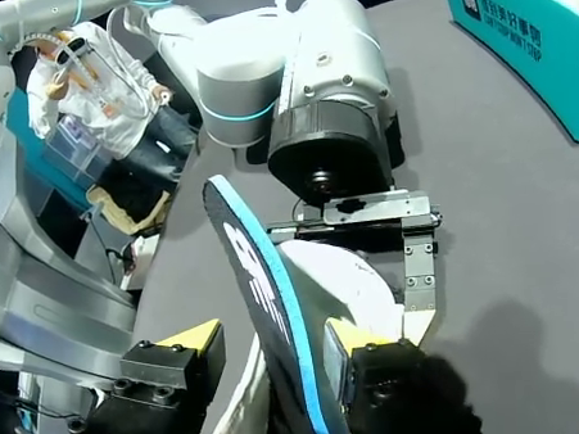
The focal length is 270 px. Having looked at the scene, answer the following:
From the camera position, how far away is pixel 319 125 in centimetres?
13.7

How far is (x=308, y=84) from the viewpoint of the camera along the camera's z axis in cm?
20.8

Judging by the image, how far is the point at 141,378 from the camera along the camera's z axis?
0.068 m

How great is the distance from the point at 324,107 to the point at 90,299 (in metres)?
0.733

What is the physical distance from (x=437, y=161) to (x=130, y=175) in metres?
1.902

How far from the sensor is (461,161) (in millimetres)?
231

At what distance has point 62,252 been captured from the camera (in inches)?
21.20

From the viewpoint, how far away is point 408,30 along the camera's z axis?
41.1 cm

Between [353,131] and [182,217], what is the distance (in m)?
0.370

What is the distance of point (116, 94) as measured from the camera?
878mm

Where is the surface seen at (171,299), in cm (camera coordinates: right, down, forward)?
(-16.3, 11.5, 34.0)

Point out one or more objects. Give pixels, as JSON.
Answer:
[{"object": "insole", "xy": [262, 301]}]

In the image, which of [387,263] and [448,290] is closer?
[448,290]

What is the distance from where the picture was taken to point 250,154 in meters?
0.424

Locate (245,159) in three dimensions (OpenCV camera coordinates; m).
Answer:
(-0.069, -0.091, 0.424)

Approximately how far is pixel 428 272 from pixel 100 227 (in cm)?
119.8

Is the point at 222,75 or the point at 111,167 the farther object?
the point at 111,167

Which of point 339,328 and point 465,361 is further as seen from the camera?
point 465,361
